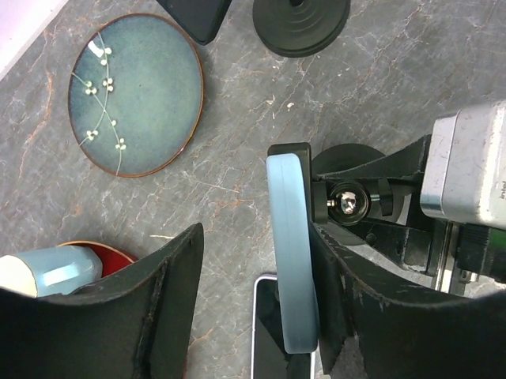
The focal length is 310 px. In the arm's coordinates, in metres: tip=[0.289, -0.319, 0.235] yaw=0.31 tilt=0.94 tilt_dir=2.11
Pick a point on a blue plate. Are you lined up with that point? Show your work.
Blue plate: at (136, 91)
Where the gripper would land, going straight down: (312, 211)
Gap right in the picture: about -0.233 m
Gap up in the picture: about 0.164 m
Picture right, in the arm's axes = (cos(yaw), sin(yaw)) = (cos(0.31), sin(0.31)) = (0.952, 0.305)
Picture up, in the arm's axes = (-sin(yaw), cos(yaw)) = (-0.305, 0.952)
Move = gap right * picture right + gap up * picture up = -0.233 * (0.952, 0.305) + 0.164 * (-0.305, 0.952) = (-0.272, 0.085) m
New position = tip + move = (0.289, -0.319) + (-0.272, 0.085) = (0.017, -0.234) m
Distance to move = sqrt((-0.272)^2 + 0.085^2) = 0.285 m
Lined up (within 0.02 m)? 0.285 >= 0.02, so no
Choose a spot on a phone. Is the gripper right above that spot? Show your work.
Phone: at (271, 362)
Where the gripper would land, going straight down: (312, 211)
Gap right in the picture: about -0.050 m
Gap up in the picture: about -0.180 m
Picture right, in the arm's axes = (cos(yaw), sin(yaw)) = (cos(0.31), sin(0.31)) = (0.952, 0.305)
Picture up, in the arm's axes = (-sin(yaw), cos(yaw)) = (-0.305, 0.952)
Move = gap right * picture right + gap up * picture up = -0.050 * (0.952, 0.305) + (-0.180) * (-0.305, 0.952) = (0.007, -0.187) m
New position = tip + move = (0.289, -0.319) + (0.007, -0.187) = (0.296, -0.506) m
Distance to move = sqrt(0.007^2 + (-0.187)^2) = 0.187 m
Lined up (within 0.02 m)? 0.187 >= 0.02, so no
